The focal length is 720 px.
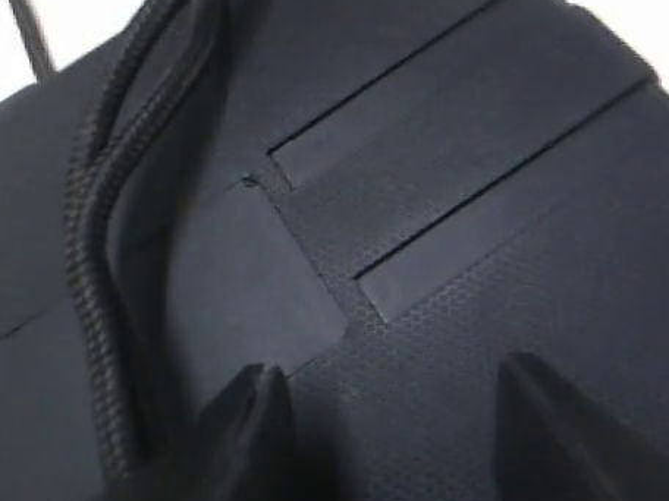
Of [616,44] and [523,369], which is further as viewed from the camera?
[616,44]

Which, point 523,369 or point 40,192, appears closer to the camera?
point 523,369

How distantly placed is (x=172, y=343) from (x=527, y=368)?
73mm

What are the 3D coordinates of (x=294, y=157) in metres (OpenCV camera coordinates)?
(-0.009, -0.020, 0.158)

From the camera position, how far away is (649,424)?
12.0 centimetres

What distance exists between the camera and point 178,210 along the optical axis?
162 mm

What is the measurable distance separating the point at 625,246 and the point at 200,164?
9.2 centimetres

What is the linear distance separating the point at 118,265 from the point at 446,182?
73 millimetres

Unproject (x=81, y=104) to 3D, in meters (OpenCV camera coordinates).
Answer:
(-0.061, -0.035, 0.180)

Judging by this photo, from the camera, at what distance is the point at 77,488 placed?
142 millimetres

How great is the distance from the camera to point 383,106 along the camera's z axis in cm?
15.7

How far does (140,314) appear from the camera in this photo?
0.508 feet

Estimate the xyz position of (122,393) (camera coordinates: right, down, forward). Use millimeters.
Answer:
(-39, 27, 138)

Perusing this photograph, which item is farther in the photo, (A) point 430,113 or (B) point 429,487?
(A) point 430,113

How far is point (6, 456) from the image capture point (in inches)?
5.90

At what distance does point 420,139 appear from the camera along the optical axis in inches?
5.95

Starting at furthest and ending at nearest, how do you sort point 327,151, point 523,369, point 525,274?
point 327,151 → point 525,274 → point 523,369

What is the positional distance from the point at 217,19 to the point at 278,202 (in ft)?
0.173

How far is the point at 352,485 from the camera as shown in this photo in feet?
0.423

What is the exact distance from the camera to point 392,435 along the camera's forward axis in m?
0.130

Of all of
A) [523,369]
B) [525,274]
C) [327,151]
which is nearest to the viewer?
[523,369]

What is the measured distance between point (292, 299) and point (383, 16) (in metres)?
0.069

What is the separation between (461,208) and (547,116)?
0.026 meters
